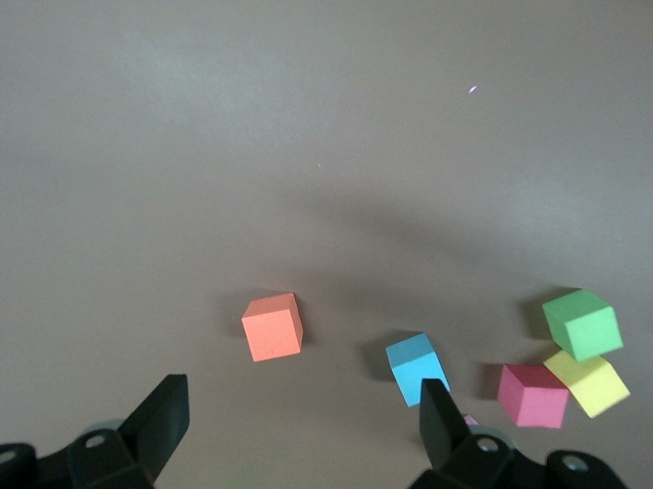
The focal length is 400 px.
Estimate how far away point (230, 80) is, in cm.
46.9
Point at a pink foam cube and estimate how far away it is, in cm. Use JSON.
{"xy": [534, 397], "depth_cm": 51.5}
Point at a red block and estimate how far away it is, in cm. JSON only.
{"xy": [270, 320], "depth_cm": 47.8}
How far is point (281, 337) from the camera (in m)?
0.484
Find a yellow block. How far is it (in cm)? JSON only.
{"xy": [593, 381], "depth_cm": 50.6}
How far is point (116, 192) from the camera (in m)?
0.496
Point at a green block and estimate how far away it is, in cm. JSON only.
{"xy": [582, 320], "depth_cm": 48.9}
